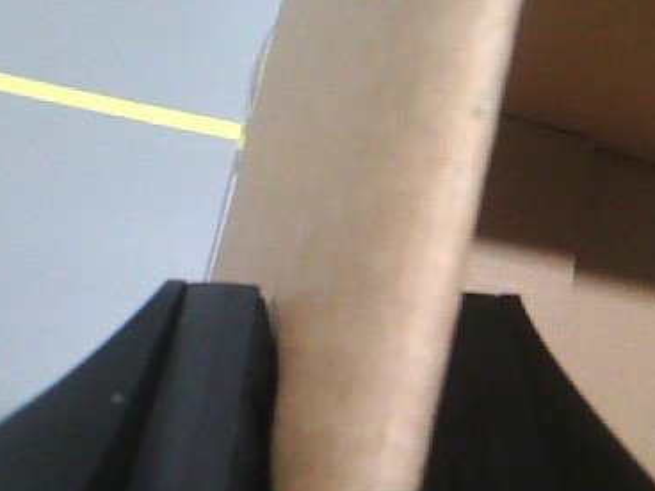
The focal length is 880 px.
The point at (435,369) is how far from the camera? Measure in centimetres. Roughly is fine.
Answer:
Maybe 8 centimetres.
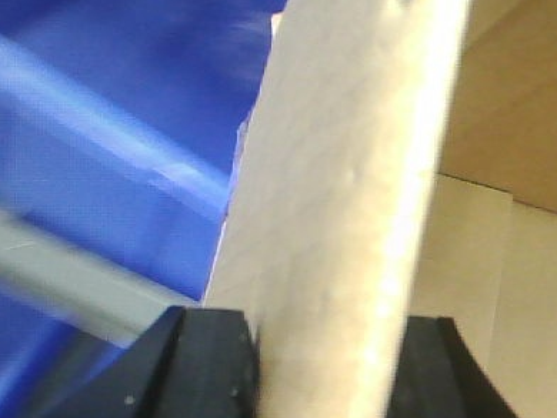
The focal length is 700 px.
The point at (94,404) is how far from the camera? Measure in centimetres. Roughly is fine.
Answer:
Maybe 8 centimetres.
